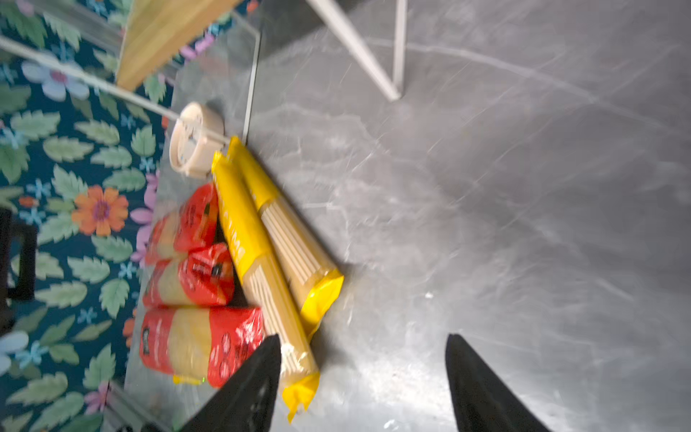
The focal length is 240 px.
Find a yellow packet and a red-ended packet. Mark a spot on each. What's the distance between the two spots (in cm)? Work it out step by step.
Yellow packet: at (262, 281), depth ~ 27.3 cm
Red-ended packet: at (193, 281), depth ~ 31.1 cm
Gap in the image plane ~ 10.7 cm
Depth gap = 31.1 - 27.3 = 3.8 cm
Distance = sqrt(gap in the image plane**2 + depth gap**2) = sqrt(10.7**2 + 3.8**2) = 11.4 cm
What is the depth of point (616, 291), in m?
0.156
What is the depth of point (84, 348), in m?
0.517
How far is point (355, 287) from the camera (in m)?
0.256
